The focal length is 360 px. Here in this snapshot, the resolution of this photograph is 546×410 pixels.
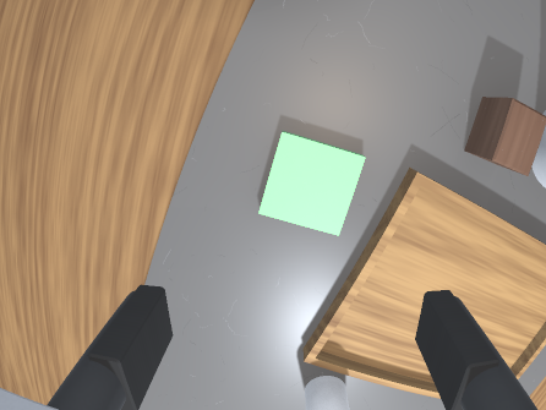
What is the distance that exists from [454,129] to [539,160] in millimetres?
59

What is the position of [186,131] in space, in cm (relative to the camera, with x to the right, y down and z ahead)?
(-4.8, -4.0, 19.4)

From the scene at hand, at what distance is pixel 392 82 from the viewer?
0.18 m

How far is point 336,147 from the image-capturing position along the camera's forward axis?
183 mm

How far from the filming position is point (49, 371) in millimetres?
260

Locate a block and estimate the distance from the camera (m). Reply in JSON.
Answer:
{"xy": [507, 134], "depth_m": 0.147}

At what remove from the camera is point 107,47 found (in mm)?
182

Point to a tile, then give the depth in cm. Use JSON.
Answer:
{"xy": [311, 182], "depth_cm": 18.7}

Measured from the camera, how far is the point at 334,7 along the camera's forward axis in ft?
0.55

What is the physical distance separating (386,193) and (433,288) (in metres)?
0.07

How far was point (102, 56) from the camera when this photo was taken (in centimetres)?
18.4

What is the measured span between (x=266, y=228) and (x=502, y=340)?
0.638 ft

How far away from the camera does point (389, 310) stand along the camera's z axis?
8.36 inches

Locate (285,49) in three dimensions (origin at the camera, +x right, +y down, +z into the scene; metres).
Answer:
(0.006, -0.081, 0.176)

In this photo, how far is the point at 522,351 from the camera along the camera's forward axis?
22.1cm

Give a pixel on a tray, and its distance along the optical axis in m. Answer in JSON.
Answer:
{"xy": [435, 260], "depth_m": 0.201}
